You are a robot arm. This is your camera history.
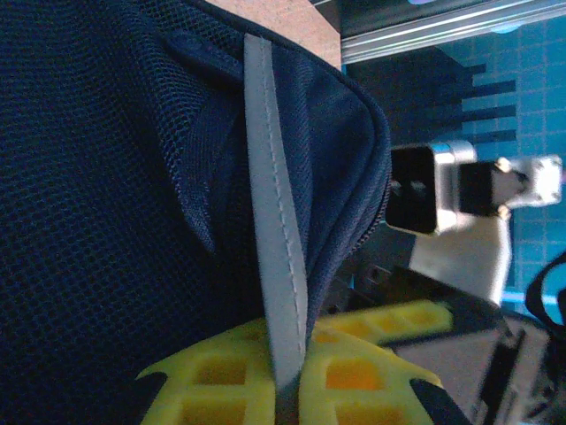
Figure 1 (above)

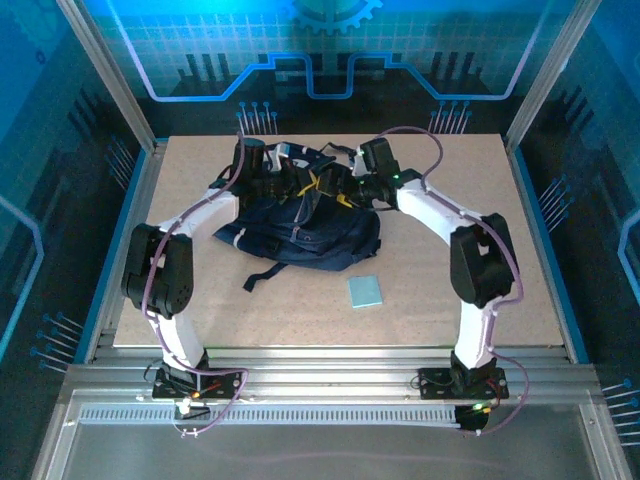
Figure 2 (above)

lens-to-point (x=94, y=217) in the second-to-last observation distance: 10 cm
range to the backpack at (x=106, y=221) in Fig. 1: 10 cm
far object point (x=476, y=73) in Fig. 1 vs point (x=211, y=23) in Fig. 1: Point (x=476, y=73) in Fig. 1
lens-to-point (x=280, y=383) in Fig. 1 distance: 6 cm
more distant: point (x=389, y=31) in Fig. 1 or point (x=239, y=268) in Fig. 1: Point (x=389, y=31) in Fig. 1
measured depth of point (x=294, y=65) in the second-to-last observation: 10 cm
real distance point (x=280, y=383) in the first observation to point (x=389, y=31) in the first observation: 75 cm
